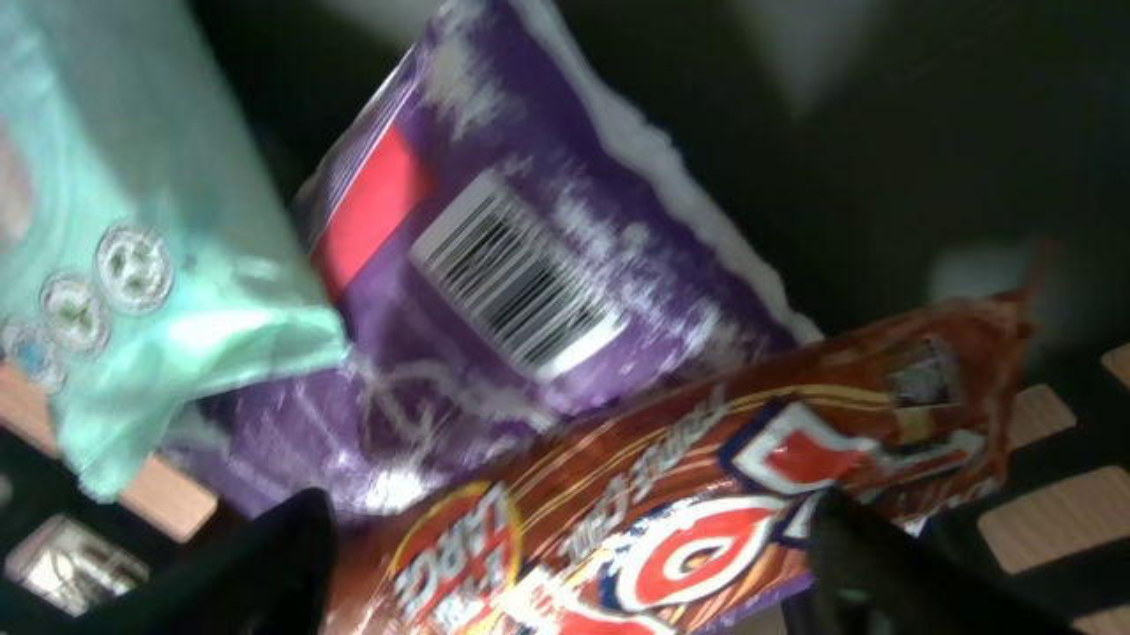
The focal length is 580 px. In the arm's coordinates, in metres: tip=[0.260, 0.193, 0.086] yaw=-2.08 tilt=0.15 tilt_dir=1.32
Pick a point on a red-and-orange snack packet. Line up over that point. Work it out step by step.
Red-and-orange snack packet: at (708, 503)
Going straight down, the gripper lands at: (567, 500)
Error right in the picture: about 0.023 m
Error up in the picture: about 0.002 m
Picture right, in the arm's axes = (cos(yaw), sin(yaw)) = (cos(-2.08), sin(-2.08)) = (-0.487, -0.873)
Picture up, in the arm's axes = (-sin(yaw), cos(yaw)) = (0.873, -0.487)
Move = error right * picture right + error up * picture up = 0.023 * (-0.487, -0.873) + 0.002 * (0.873, -0.487) = (-0.009, -0.021) m
Goal = tip + move = (0.260, 0.193) + (-0.009, -0.021) = (0.251, 0.172) m
Length of the move = sqrt((-0.009)^2 + (-0.021)^2) = 0.023 m
Lined up to begin with (within 0.02 m)? 0.023 >= 0.02, so no
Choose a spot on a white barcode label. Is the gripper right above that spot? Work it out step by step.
White barcode label: at (512, 281)
Going straight down, the gripper lands at: (567, 500)
Error right in the picture: about -0.012 m
Error up in the picture: about 0.034 m
Picture right, in the arm's axes = (cos(yaw), sin(yaw)) = (cos(-2.08), sin(-2.08)) = (-0.487, -0.873)
Picture up, in the arm's axes = (-sin(yaw), cos(yaw)) = (0.873, -0.487)
Move = error right * picture right + error up * picture up = -0.012 * (-0.487, -0.873) + 0.034 * (0.873, -0.487) = (0.036, -0.006) m
Goal = tip + move = (0.260, 0.193) + (0.036, -0.006) = (0.296, 0.187) m
Length of the move = sqrt(0.036^2 + (-0.006)^2) = 0.036 m
Lined up (within 0.02 m)? 0.036 >= 0.02, so no
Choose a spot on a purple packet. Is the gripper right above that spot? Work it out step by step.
Purple packet: at (583, 230)
Going straight down, the gripper lands at: (567, 500)
Error right in the picture: about -0.001 m
Error up in the picture: about 0.043 m
Picture right, in the arm's axes = (cos(yaw), sin(yaw)) = (cos(-2.08), sin(-2.08)) = (-0.487, -0.873)
Picture up, in the arm's axes = (-sin(yaw), cos(yaw)) = (0.873, -0.487)
Move = error right * picture right + error up * picture up = -0.001 * (-0.487, -0.873) + 0.043 * (0.873, -0.487) = (0.038, -0.020) m
Goal = tip + move = (0.260, 0.193) + (0.038, -0.020) = (0.298, 0.173) m
Length of the move = sqrt(0.038^2 + (-0.020)^2) = 0.043 m
Lined up (within 0.02 m)? 0.043 >= 0.02, so no
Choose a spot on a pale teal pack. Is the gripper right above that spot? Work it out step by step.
Pale teal pack: at (122, 230)
Going straight down, the gripper lands at: (567, 500)
Error right in the picture: about -0.079 m
Error up in the picture: about 0.042 m
Picture right, in the arm's axes = (cos(yaw), sin(yaw)) = (cos(-2.08), sin(-2.08)) = (-0.487, -0.873)
Picture up, in the arm's axes = (-sin(yaw), cos(yaw)) = (0.873, -0.487)
Move = error right * picture right + error up * picture up = -0.079 * (-0.487, -0.873) + 0.042 * (0.873, -0.487) = (0.075, 0.049) m
Goal = tip + move = (0.260, 0.193) + (0.075, 0.049) = (0.335, 0.242) m
Length of the move = sqrt(0.075^2 + 0.049^2) = 0.090 m
Lined up (within 0.02 m)? 0.090 >= 0.02, so no
